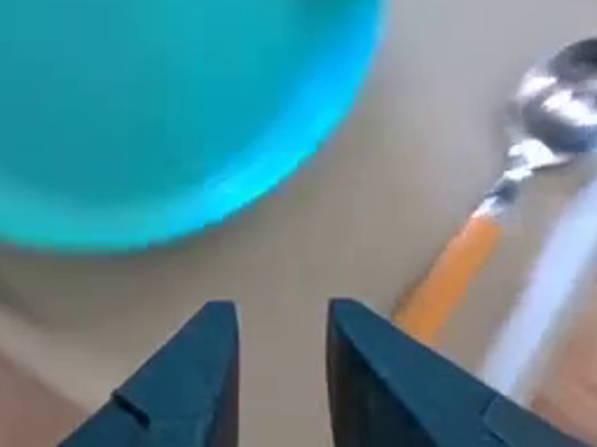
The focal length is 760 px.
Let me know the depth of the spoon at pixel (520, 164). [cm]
35.2 cm
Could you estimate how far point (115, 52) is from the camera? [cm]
34.7 cm
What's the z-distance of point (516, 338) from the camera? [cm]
32.8 cm
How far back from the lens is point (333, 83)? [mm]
329 mm
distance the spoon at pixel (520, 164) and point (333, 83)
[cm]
9.3 cm
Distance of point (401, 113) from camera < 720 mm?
yes
